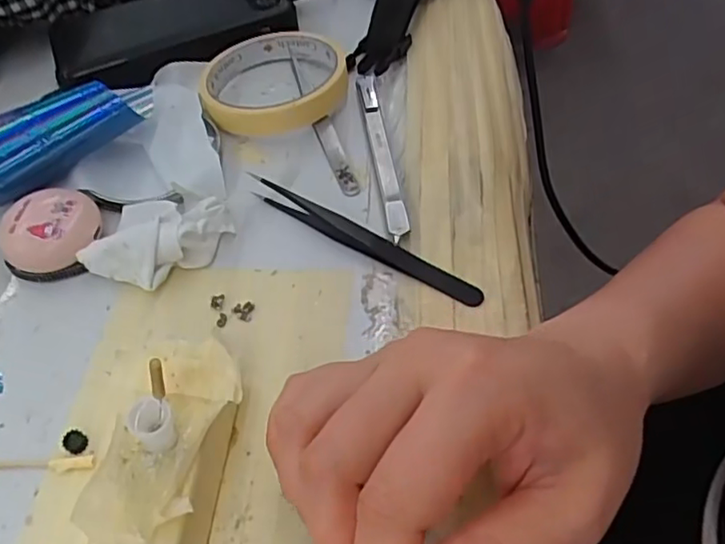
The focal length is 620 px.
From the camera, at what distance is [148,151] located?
1.127 feet

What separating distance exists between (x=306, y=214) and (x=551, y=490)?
18.4 centimetres

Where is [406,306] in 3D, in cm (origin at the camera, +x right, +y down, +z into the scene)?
(2.0, 1.6, 28.2)

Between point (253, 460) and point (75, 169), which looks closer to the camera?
point (253, 460)

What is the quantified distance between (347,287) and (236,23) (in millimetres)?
210

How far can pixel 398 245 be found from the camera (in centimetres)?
29.8

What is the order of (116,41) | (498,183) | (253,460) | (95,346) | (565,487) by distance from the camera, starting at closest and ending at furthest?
(565,487) < (253,460) < (95,346) < (498,183) < (116,41)

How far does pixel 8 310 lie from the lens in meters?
0.288

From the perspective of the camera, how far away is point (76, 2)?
1.379ft

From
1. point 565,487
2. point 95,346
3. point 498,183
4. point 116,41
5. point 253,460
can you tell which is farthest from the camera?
point 116,41

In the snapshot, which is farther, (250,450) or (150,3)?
(150,3)

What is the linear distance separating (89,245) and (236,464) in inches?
5.15

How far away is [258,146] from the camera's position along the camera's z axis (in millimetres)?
353

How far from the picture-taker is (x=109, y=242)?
0.938 ft

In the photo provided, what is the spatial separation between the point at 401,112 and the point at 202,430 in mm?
228

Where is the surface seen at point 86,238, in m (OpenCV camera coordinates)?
(-0.134, -0.016, 0.293)

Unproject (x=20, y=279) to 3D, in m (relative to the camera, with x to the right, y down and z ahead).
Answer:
(-0.170, 0.004, 0.297)

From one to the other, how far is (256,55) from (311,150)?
95 millimetres

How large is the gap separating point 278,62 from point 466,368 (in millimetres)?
299

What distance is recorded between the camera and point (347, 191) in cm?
33.0

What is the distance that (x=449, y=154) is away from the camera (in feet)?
1.095

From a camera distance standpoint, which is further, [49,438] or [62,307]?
[62,307]

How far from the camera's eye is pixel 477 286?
11.24 inches
